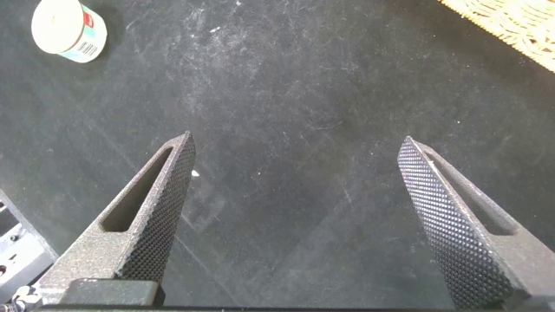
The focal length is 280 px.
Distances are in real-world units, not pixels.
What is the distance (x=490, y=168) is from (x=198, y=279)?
11.41 inches

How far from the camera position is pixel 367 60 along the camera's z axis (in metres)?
0.259

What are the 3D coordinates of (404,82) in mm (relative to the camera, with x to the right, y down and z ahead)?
(115, -68, 251)

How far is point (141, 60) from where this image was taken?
314mm

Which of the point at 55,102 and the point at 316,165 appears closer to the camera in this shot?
the point at 316,165

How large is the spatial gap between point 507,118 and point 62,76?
1.535ft

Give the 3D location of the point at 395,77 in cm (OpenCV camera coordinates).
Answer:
(10.8, -7.3, 25.3)

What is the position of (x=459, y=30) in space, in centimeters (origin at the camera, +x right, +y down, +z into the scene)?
(15.9, -11.1, 24.2)

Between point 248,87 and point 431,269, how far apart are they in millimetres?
236

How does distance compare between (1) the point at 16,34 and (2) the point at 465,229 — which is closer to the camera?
(2) the point at 465,229

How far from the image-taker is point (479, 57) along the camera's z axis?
237mm

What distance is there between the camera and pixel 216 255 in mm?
286

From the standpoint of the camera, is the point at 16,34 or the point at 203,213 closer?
the point at 203,213

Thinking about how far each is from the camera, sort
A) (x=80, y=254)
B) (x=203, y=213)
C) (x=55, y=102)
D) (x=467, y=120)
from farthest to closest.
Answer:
(x=55, y=102), (x=203, y=213), (x=467, y=120), (x=80, y=254)

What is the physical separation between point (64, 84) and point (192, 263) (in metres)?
0.265

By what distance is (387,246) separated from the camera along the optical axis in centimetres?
24.9

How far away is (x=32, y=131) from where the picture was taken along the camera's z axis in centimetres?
34.6

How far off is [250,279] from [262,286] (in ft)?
0.045

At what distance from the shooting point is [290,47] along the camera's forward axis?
0.276 metres

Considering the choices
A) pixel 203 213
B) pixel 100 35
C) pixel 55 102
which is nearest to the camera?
pixel 203 213

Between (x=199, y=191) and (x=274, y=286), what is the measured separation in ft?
0.395

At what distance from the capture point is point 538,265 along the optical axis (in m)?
0.072

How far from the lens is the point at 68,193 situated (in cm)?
33.1
